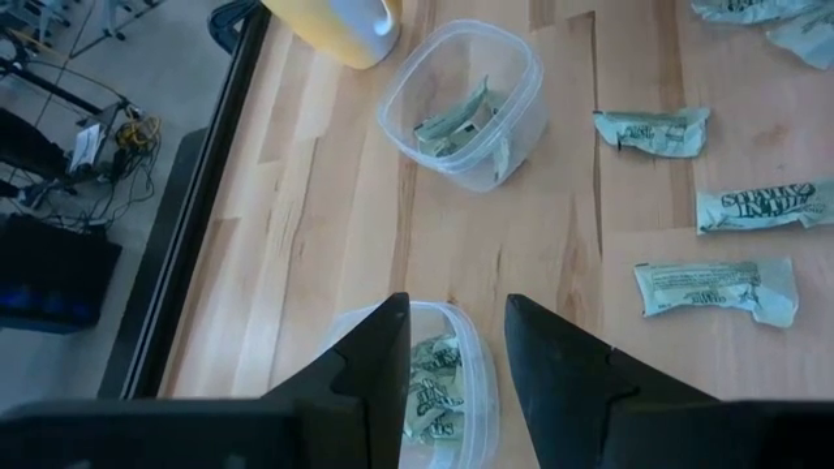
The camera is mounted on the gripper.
On which side of the pale green-and-white paper wrapper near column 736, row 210, left or right as the camera sees it, should a brace go so it doesn't tip when the gripper pulls it sideways?
(a) left
(b) right

(a) left

To open up the sideways distance to the pale green-and-white paper wrapper, should the arm shift right or left as seen by the wrist camera?
(a) left
(b) right

(a) left

